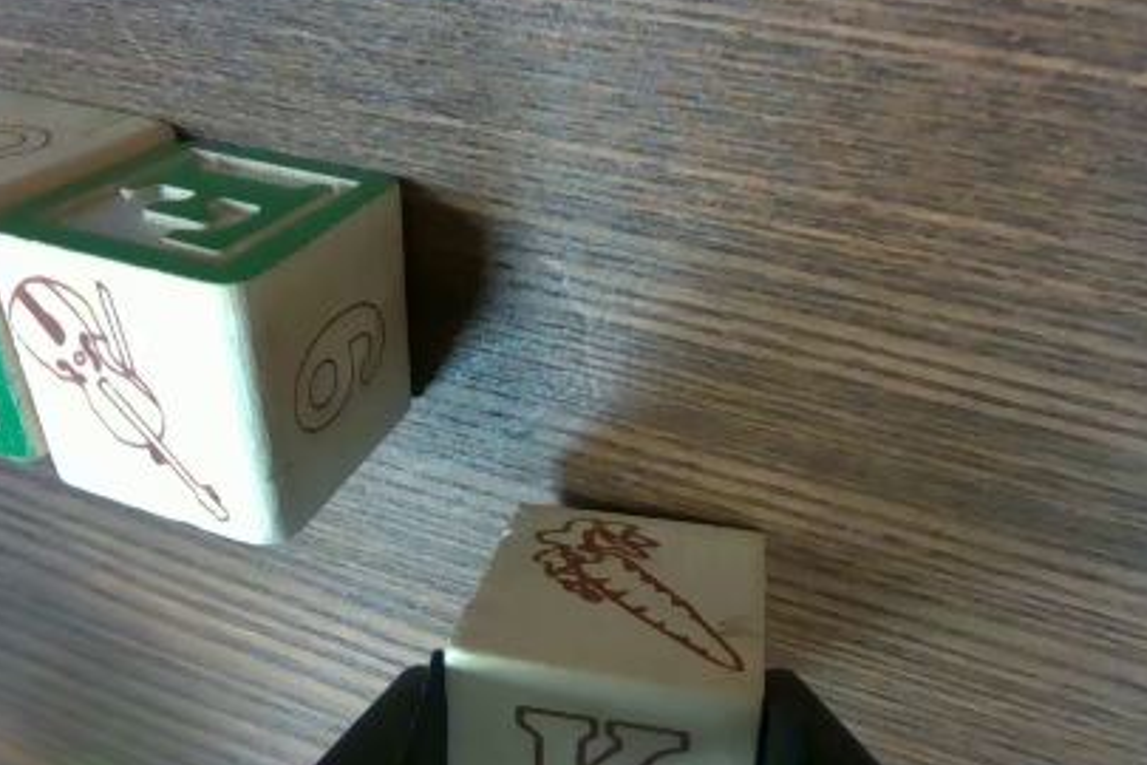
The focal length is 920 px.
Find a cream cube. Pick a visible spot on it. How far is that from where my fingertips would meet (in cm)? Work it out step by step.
Where the fingertips would meet: pixel (601, 712), depth ≈ 9.5 cm
Cream cube: pixel (607, 636), depth ≈ 8.9 cm
Ahead = object depth - fingertip depth = 8.9 - 9.5 = -0.6 cm
Right of the fingertips ≈ 0.1 cm
Down from the fingertips ≈ -1.0 cm
Total distance = √(ahead² + right² + down²) = √((-0.6)² + 0.1² + (-1.0)²) = 1.2 cm
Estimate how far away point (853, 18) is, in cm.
7.8
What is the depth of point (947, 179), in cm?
8.2
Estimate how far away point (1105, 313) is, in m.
0.083
